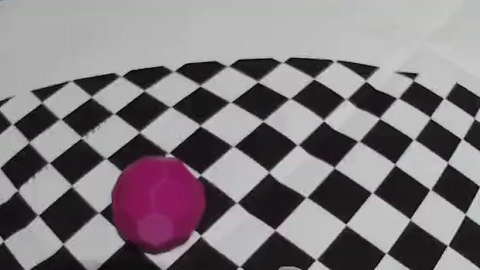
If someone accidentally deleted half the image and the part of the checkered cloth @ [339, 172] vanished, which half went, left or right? Right
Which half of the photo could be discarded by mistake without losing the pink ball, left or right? Right
